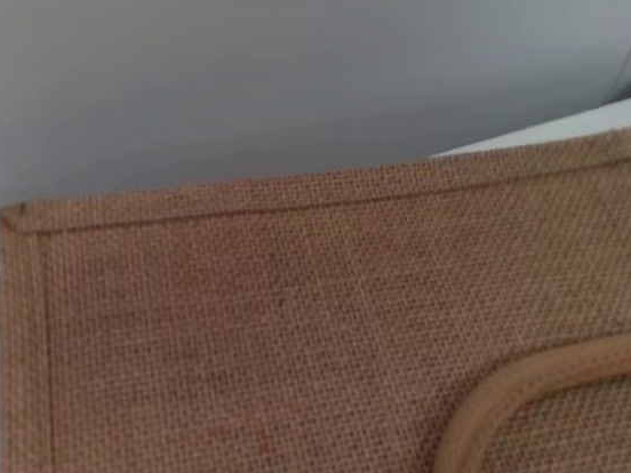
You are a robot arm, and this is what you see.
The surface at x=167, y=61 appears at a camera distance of 0.21m.
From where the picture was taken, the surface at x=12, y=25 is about 0.19m away.
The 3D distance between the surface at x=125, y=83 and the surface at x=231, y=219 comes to 0.05m.
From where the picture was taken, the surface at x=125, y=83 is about 0.21m away.
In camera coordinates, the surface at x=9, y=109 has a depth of 0.21m.
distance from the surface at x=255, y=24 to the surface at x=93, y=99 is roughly 0.05m
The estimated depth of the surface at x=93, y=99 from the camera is 0.21m.
